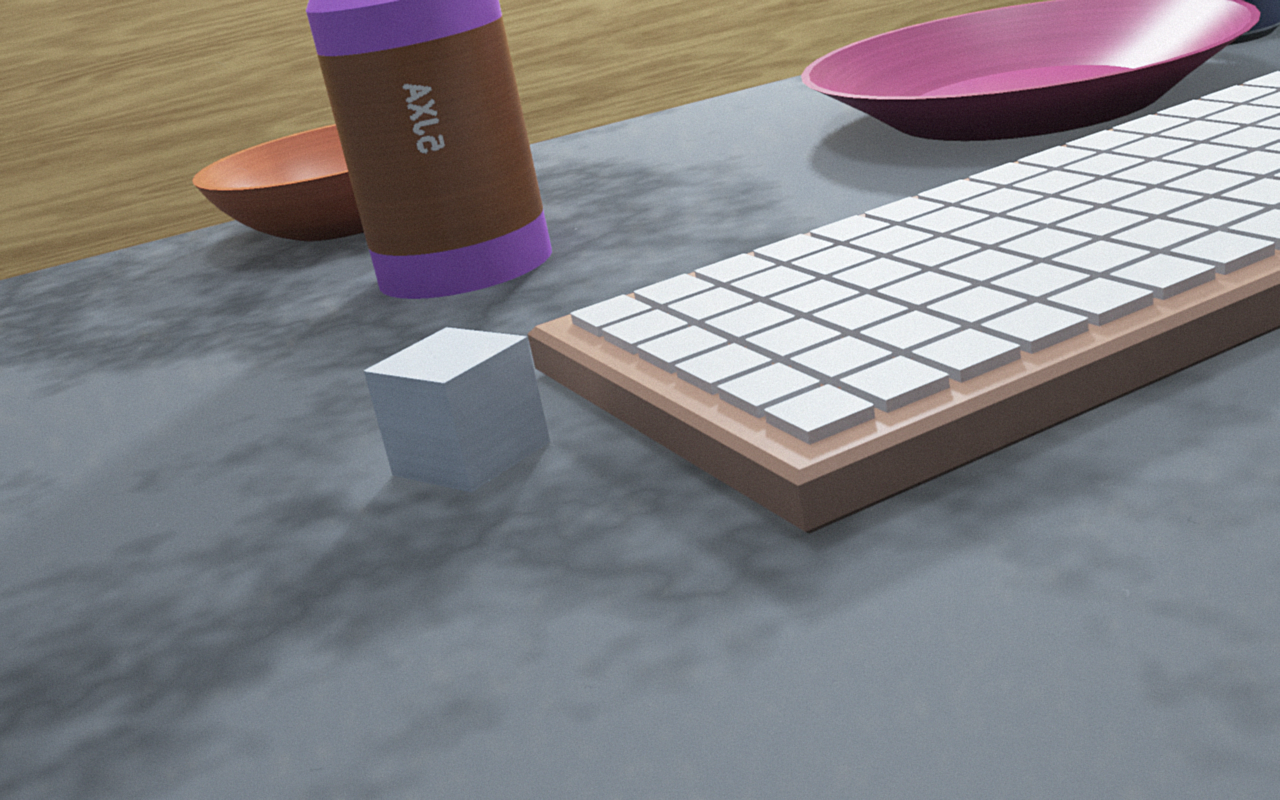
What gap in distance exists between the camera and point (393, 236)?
46.6 centimetres

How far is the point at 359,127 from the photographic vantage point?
0.454 m

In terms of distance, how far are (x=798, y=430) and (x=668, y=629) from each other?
0.172ft

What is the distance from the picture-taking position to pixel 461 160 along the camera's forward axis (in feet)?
1.490

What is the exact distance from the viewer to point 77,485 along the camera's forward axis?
1.224 feet

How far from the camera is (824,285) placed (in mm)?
359

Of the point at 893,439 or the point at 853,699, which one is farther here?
the point at 893,439

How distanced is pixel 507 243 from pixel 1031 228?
175 millimetres

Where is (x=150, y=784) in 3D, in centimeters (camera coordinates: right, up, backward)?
(-8.2, -6.4, -24.0)

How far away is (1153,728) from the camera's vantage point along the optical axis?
8.15 inches

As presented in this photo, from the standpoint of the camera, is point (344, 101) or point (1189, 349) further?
point (344, 101)

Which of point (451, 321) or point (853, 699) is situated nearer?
point (853, 699)

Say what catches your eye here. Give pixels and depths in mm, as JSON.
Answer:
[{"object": "plate", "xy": [1028, 61], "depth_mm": 609}]

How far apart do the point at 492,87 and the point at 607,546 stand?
21.5 centimetres

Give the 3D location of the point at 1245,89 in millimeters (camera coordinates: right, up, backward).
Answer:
(194, 100, -460)

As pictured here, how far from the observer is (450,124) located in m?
0.449

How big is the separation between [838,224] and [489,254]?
12.2cm

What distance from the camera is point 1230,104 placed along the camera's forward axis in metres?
0.447
